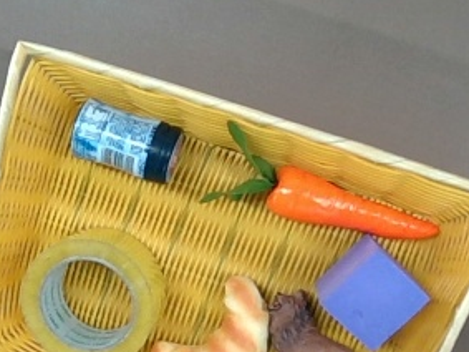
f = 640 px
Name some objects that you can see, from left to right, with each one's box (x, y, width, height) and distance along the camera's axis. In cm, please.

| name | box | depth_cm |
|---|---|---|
| blue black can | [71, 98, 111, 85] | 49.7 |
| orange toy carrot | [202, 121, 237, 118] | 51.1 |
| purple block | [317, 236, 112, 114] | 49.7 |

